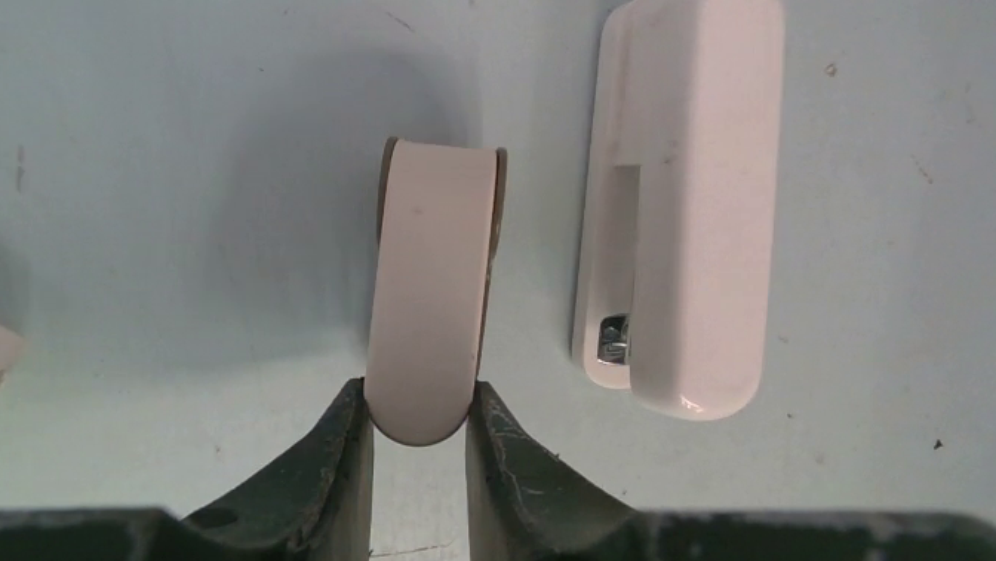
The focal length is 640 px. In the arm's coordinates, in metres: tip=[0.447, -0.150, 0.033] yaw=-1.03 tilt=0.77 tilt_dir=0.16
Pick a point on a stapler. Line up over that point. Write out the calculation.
Stapler: at (707, 196)
Spot straight below the gripper: (420, 392)
Error right in the picture ≈ 0.060 m
Error up in the picture ≈ 0.044 m
Picture right, in the arm's axes = (cos(yaw), sin(yaw)) = (cos(-1.03), sin(-1.03)) = (0.515, -0.857)
Picture up, in the arm's axes = (-sin(yaw), cos(yaw)) = (0.857, 0.515)
Move = error right * picture right + error up * picture up = 0.060 * (0.515, -0.857) + 0.044 * (0.857, 0.515) = (0.069, -0.029) m
Target = tip + move = (0.447, -0.150) + (0.069, -0.029) = (0.516, -0.179) m
Length of the move = sqrt(0.069^2 + (-0.029)^2) = 0.075 m
Lined up already (within 0.02 m)? 0.075 >= 0.02, so no
